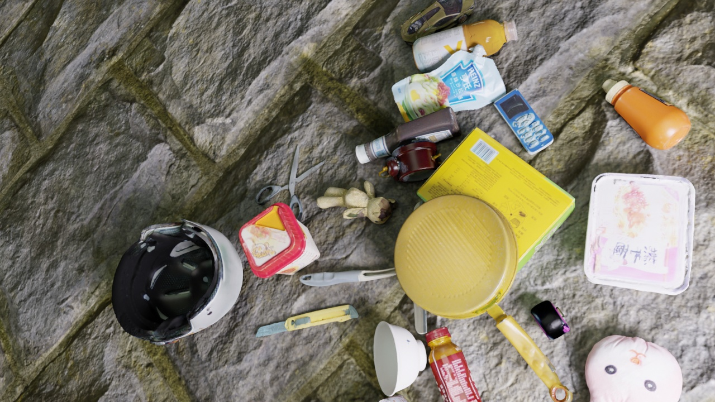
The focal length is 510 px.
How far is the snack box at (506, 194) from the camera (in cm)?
86.1
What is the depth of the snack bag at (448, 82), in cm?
95.0
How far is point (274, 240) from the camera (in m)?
0.906
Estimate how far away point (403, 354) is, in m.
0.813
